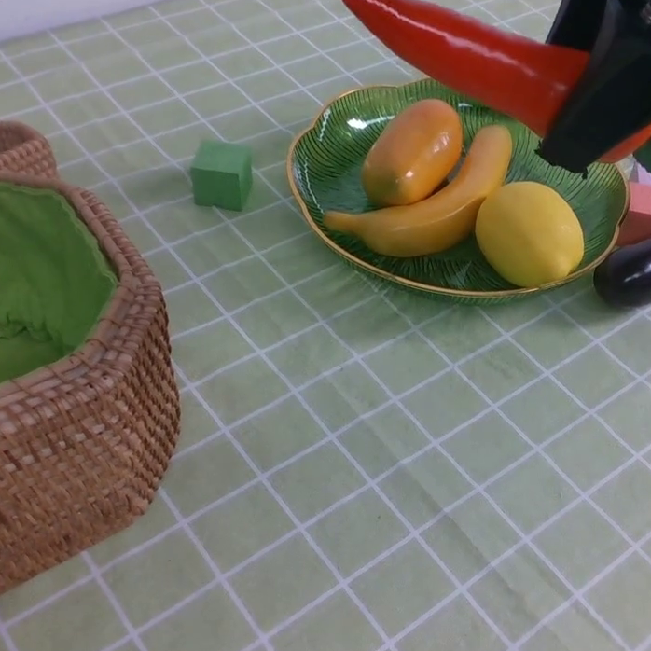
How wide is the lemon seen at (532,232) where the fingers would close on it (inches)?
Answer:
Around 2.5 inches, I'd say.
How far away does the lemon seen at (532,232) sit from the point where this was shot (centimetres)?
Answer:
54.6 centimetres.
